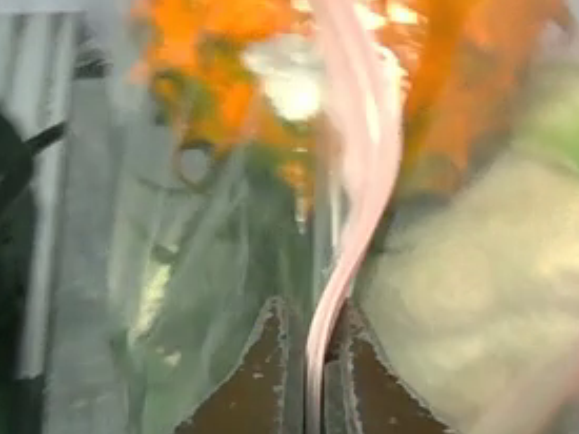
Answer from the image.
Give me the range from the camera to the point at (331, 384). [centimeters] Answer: 10.6 cm
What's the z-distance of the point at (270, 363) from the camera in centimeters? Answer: 11.2 cm
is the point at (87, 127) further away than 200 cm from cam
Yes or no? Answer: no
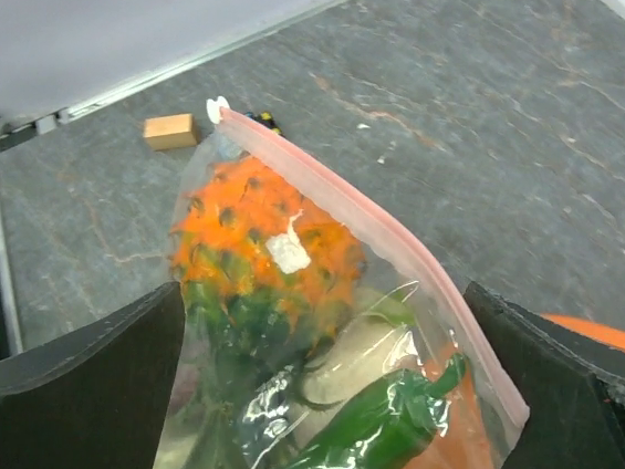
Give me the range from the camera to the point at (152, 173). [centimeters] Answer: 51.0 cm
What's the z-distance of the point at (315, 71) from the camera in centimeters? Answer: 54.3 cm
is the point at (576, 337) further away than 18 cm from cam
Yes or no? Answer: no
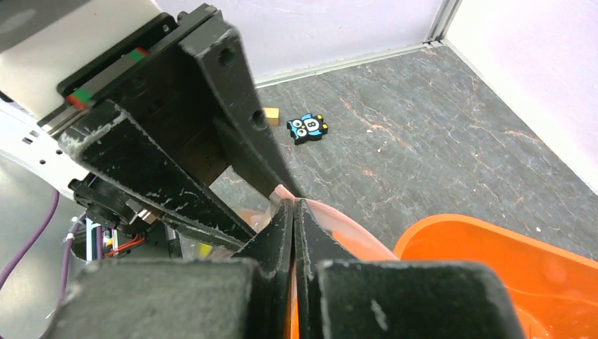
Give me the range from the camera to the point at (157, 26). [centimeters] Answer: 11.4 cm
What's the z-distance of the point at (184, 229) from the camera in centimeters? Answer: 17.3 cm
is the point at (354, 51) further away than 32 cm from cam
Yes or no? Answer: yes
